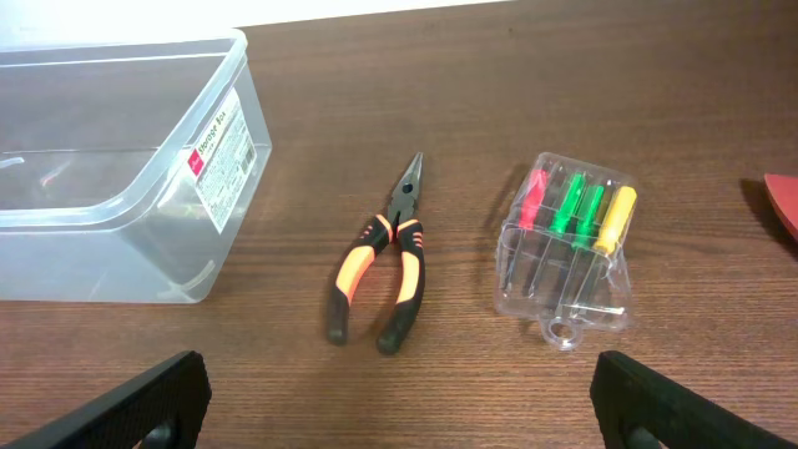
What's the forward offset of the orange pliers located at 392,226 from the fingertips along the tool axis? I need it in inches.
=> 7.1
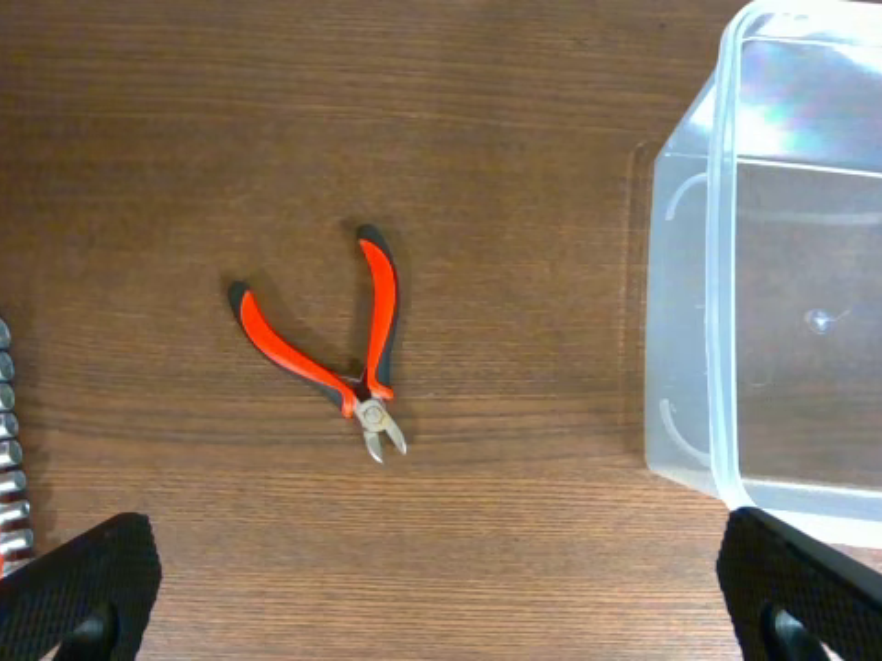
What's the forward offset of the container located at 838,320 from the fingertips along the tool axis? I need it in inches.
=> 7.7
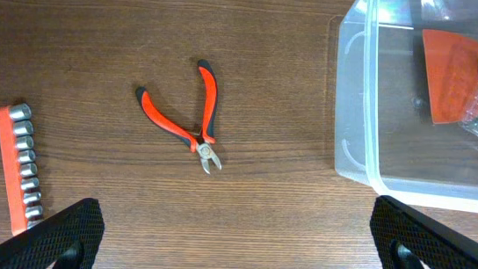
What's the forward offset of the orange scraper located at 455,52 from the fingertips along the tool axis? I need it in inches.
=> 8.9
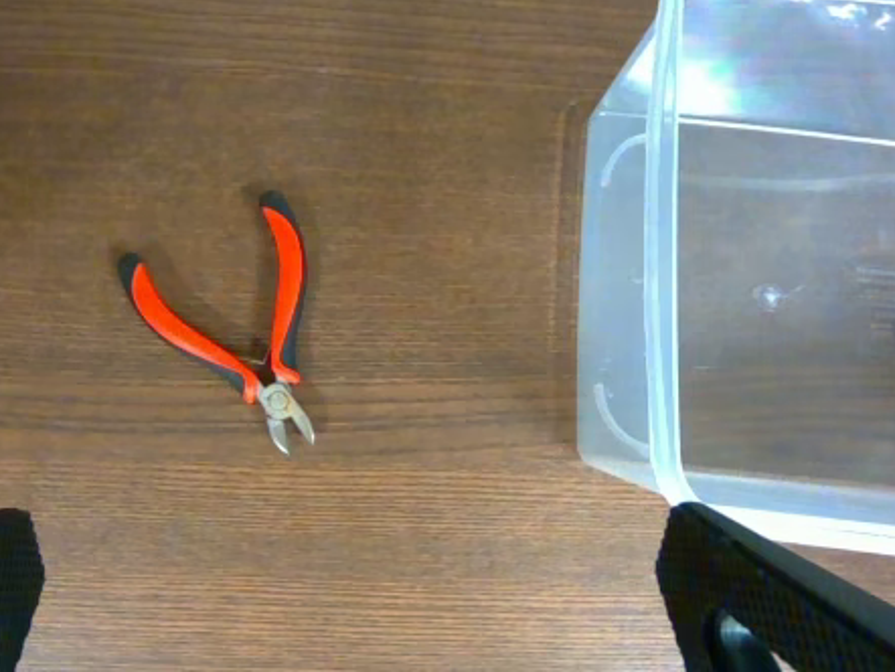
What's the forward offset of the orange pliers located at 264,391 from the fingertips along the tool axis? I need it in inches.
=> 6.2
